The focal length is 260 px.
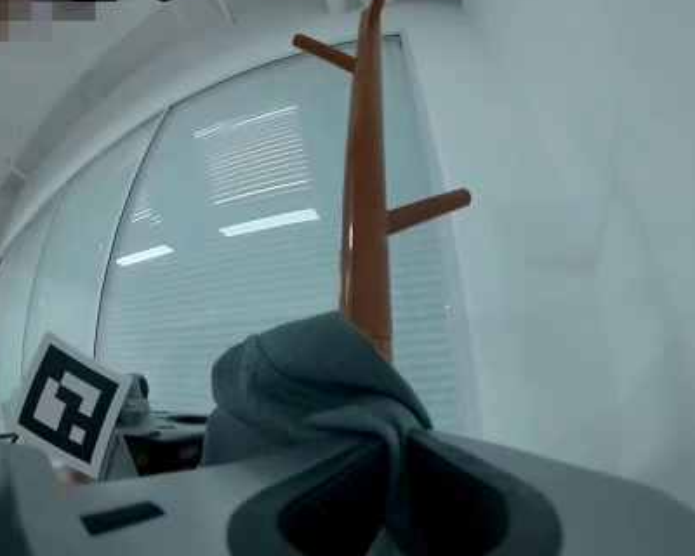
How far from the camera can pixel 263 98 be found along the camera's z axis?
828 millimetres

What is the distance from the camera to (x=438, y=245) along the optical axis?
0.50 metres

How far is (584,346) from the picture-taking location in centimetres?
33.9

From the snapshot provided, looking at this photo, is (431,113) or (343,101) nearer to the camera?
(431,113)

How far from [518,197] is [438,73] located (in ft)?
1.66

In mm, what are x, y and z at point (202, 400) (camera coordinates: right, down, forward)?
(-328, 259, 524)

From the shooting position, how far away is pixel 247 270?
60.0cm

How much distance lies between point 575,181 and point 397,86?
1.894ft

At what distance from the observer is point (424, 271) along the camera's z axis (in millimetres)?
500

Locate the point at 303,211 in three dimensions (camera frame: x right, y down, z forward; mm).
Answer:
(-105, -156, 620)

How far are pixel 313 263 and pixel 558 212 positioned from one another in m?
0.54

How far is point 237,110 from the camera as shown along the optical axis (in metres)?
0.84

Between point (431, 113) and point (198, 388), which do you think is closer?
point (198, 388)

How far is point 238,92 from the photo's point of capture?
2.899ft

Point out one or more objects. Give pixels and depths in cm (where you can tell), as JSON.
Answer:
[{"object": "rack", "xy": [365, 174], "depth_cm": 16.5}, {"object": "garment", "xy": [313, 376]}]

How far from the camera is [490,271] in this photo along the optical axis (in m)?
0.44

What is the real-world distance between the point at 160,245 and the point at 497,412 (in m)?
0.91

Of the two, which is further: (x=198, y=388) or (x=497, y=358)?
(x=198, y=388)
